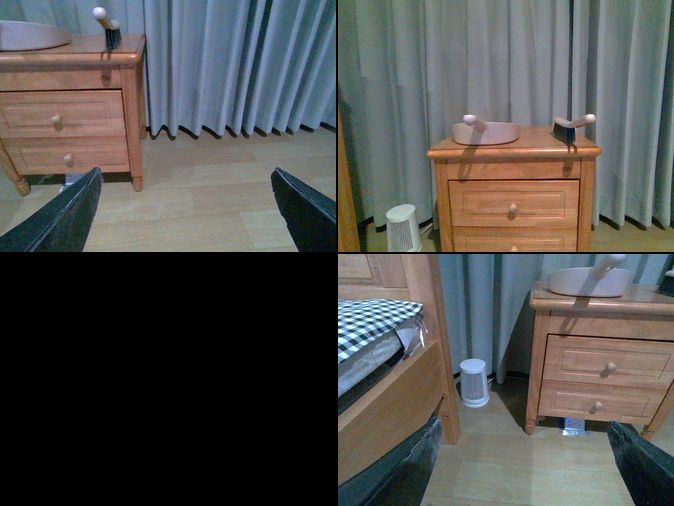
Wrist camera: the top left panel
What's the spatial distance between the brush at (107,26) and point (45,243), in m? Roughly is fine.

Around 0.62 metres.

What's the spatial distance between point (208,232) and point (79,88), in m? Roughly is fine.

Around 0.59 metres.

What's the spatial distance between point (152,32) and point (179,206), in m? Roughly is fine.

Around 0.67 metres.

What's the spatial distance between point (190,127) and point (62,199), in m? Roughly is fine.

Around 0.99 metres.

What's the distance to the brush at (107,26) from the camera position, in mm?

Approximately 580 millimetres.

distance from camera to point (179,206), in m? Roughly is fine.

The camera is 0.76 metres from point (179,206).

